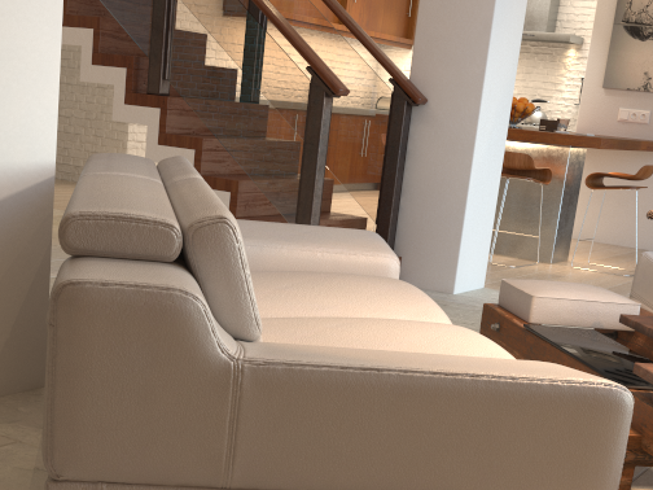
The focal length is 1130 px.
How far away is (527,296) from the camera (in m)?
4.05

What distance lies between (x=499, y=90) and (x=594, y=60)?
405cm

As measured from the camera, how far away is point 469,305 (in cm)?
614

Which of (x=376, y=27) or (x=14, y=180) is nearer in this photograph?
(x=14, y=180)

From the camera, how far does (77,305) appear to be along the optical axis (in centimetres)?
196

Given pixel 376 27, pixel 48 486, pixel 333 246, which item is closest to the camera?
pixel 48 486

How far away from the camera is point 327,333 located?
9.26 ft

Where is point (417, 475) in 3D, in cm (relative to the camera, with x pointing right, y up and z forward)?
(17, -43, 211)

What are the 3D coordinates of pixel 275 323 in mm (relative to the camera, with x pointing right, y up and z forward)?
(-135, -207, 2965)

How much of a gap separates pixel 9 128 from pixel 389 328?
1.29 m

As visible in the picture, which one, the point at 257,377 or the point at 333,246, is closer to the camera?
the point at 257,377

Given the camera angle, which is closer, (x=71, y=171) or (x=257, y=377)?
(x=257, y=377)

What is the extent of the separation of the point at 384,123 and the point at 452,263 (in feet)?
2.88

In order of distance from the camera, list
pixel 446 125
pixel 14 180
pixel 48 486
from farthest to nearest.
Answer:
pixel 446 125, pixel 14 180, pixel 48 486

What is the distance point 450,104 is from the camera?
6.41m

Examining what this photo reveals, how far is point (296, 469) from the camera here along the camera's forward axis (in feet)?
6.79

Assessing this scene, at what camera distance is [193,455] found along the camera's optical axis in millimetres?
2032

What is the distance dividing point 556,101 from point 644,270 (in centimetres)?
887

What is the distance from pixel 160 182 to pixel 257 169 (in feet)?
9.22

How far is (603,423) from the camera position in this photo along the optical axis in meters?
2.16

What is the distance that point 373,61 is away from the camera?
14260 mm

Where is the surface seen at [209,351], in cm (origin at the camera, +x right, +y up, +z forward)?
(-21, -19, 202)

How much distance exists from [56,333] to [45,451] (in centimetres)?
22
